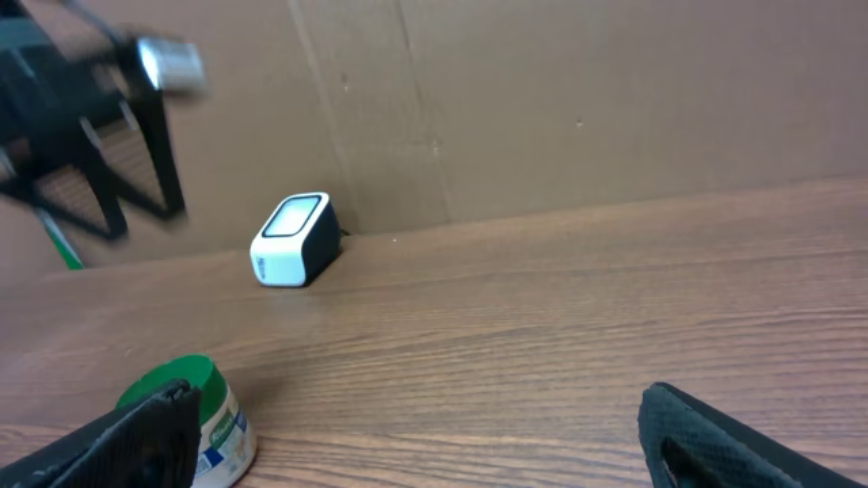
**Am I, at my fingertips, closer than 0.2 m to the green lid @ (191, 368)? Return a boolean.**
False

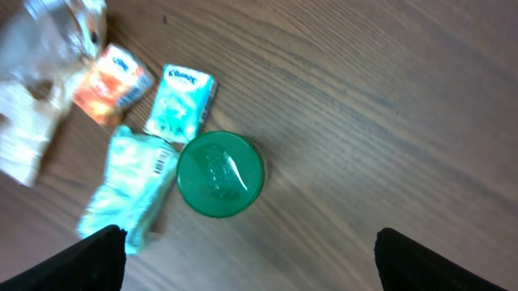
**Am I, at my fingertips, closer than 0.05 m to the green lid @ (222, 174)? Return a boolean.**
False

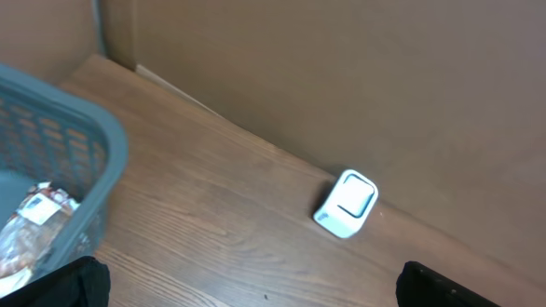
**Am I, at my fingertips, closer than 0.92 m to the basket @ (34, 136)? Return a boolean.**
True

